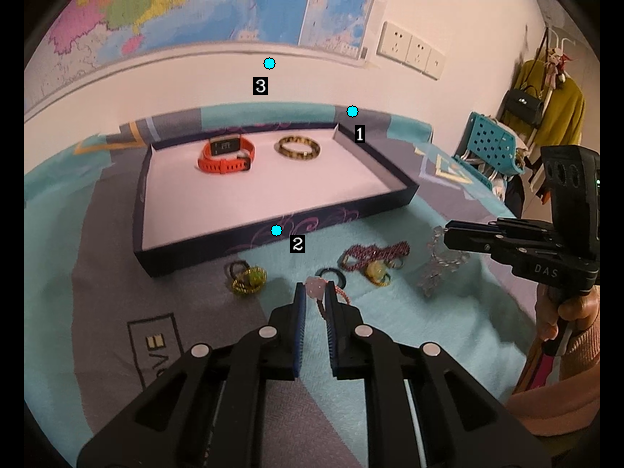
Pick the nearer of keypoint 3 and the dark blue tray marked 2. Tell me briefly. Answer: The dark blue tray marked 2, it seems.
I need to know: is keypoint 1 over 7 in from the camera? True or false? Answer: true
